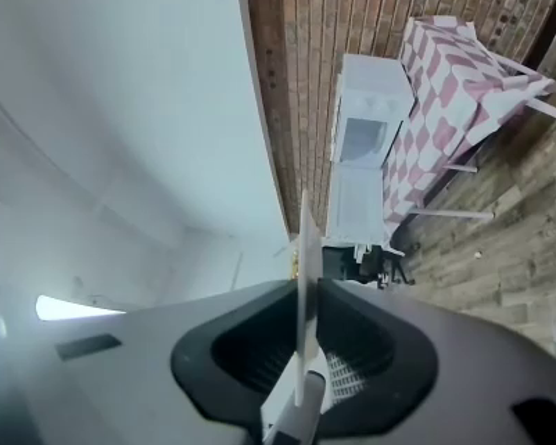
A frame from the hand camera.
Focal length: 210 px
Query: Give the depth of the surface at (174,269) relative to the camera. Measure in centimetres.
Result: Approximately 336.0 cm
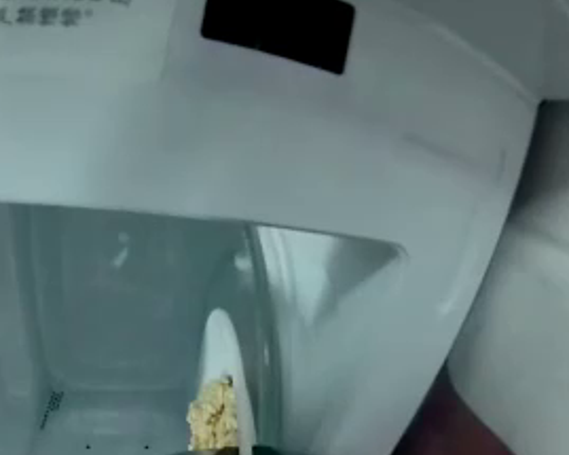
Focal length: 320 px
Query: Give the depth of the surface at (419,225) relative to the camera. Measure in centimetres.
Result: Approximately 6.5 cm
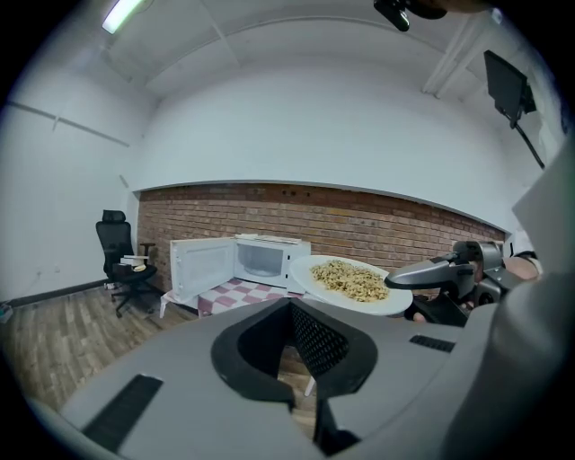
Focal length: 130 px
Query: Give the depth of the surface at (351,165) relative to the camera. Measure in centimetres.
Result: Approximately 85.2 cm
